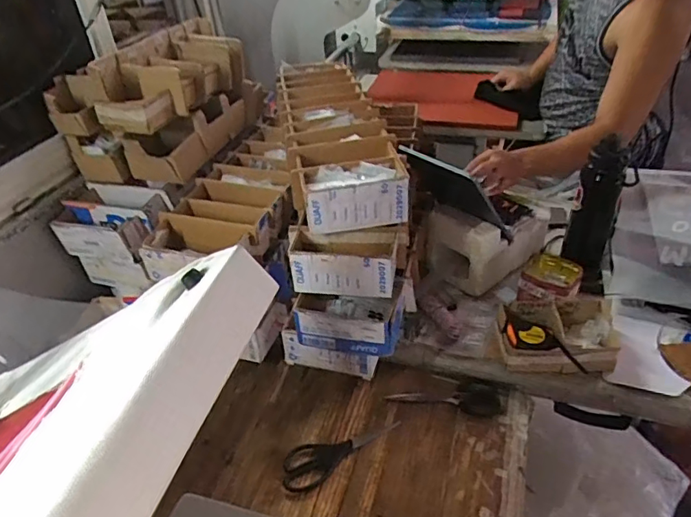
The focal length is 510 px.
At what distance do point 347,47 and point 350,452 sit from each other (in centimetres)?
174.8

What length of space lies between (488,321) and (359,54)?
1.501 m

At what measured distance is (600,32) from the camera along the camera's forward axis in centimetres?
113.8

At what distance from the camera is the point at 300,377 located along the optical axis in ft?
2.867

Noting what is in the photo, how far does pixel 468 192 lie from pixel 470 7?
1.290 m

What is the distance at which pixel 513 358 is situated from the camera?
2.711ft

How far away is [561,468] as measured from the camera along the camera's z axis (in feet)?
3.385

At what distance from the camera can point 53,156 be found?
3.034ft

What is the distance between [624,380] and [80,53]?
3.778 feet

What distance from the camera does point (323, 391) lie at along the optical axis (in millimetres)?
855

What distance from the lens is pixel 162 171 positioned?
938 millimetres

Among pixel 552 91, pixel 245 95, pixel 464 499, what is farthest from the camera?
pixel 552 91

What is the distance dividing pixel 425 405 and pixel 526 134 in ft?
2.850

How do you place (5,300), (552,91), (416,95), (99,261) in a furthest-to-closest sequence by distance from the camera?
(416,95) > (552,91) > (99,261) > (5,300)

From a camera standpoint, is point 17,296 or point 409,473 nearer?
point 409,473

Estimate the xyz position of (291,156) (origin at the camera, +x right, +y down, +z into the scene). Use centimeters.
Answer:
(-9.1, -17.2, 86.1)

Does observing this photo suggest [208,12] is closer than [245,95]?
No

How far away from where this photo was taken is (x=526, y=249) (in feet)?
3.366

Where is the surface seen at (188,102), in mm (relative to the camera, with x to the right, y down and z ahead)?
(-287, -286, 939)

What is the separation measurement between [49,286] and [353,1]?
3.486 ft

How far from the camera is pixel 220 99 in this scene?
1.024 m

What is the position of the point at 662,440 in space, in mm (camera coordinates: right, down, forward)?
(788, 453, 1277)
